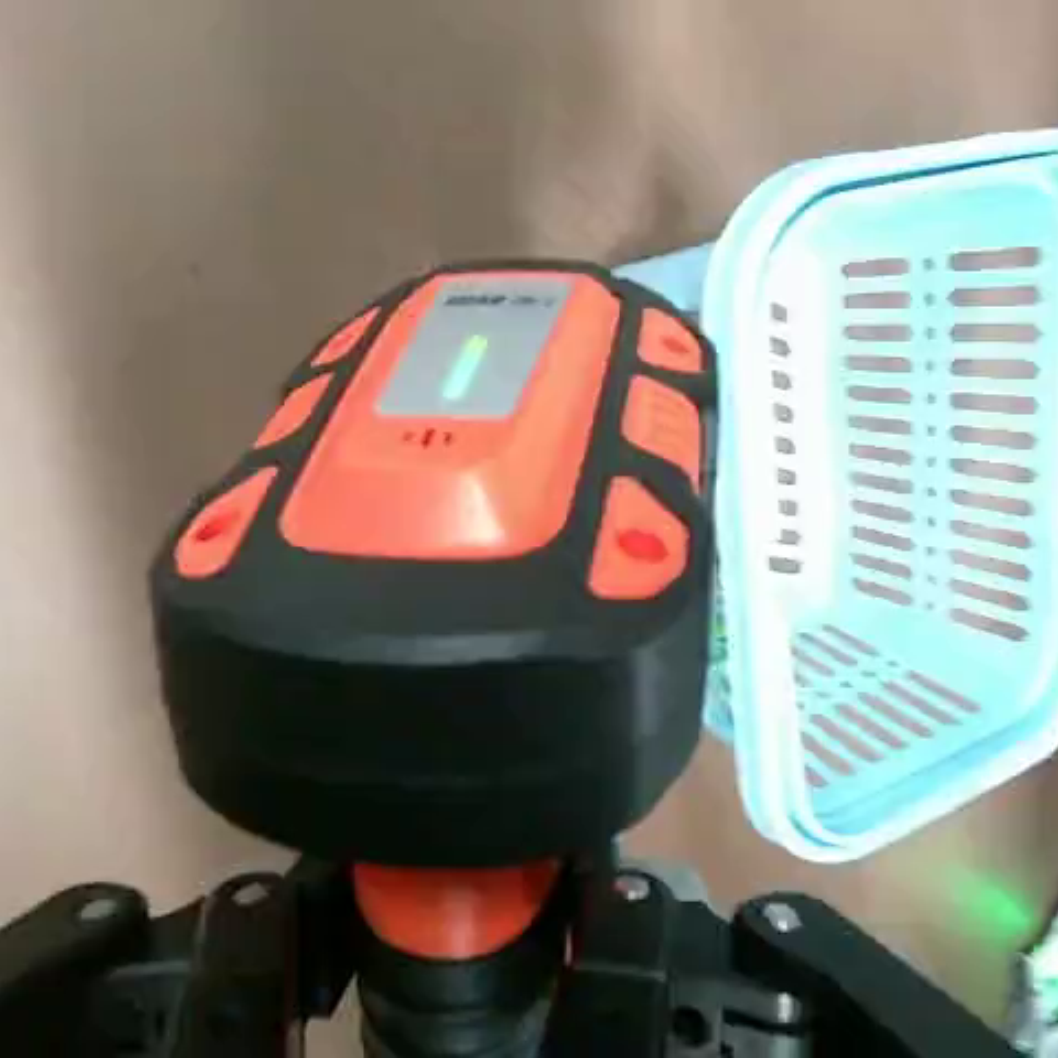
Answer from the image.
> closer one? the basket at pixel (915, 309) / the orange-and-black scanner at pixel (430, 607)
The orange-and-black scanner
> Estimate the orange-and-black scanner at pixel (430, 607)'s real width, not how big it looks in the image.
Roughly 5.9 centimeters
